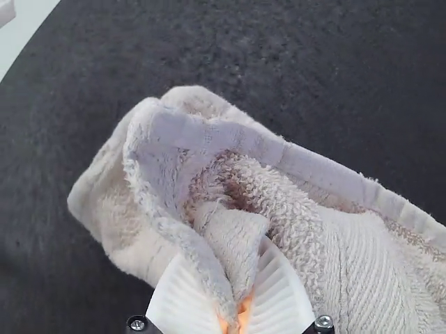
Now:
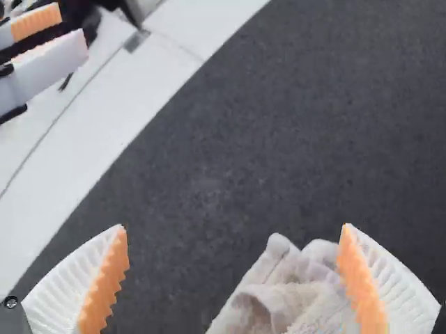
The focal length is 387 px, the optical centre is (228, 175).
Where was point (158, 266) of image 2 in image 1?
[41, 151]
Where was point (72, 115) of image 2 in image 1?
out of view
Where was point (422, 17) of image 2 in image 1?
out of view
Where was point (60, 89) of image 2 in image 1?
out of view
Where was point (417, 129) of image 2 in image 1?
out of view
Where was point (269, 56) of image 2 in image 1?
out of view
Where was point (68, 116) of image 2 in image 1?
out of view
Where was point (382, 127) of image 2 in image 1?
out of view
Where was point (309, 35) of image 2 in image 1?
out of view
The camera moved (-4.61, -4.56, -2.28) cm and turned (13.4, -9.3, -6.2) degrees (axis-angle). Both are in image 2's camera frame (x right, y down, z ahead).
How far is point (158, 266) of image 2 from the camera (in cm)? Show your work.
Same point in image 1: (41, 151)
Lens distortion: too large to triangulate
Depth ≈ 32.5 cm
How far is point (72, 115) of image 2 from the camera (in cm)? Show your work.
Same point in image 1: out of view, so can't triangulate
Depth ≈ 50.1 cm
